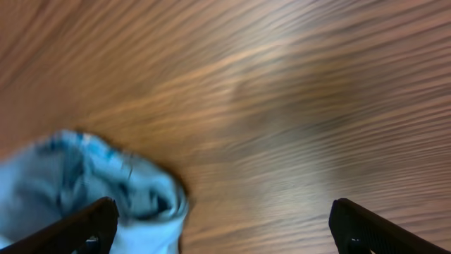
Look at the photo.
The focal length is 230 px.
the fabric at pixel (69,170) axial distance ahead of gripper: 14.0 cm
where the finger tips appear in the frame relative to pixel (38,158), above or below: below
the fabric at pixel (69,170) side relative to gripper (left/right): left
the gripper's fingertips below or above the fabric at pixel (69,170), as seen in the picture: below
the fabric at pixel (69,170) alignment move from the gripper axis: left 17.6 cm, down 8.1 cm
